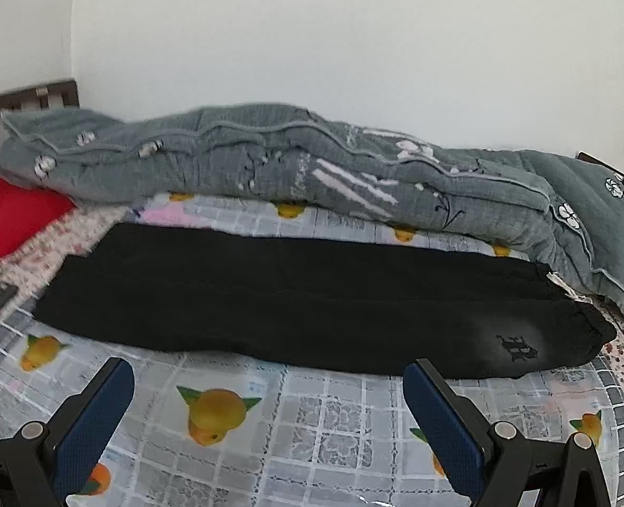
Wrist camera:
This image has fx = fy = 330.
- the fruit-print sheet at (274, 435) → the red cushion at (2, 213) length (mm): 740
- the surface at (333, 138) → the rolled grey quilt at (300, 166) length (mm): 96
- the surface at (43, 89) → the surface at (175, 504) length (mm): 1157
